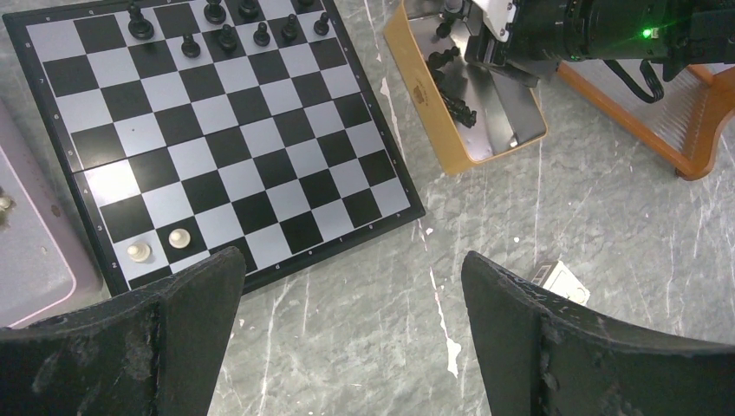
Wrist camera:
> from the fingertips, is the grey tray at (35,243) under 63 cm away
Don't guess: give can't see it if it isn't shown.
Yes
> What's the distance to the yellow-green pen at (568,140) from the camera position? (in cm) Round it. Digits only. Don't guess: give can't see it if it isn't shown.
can't see it
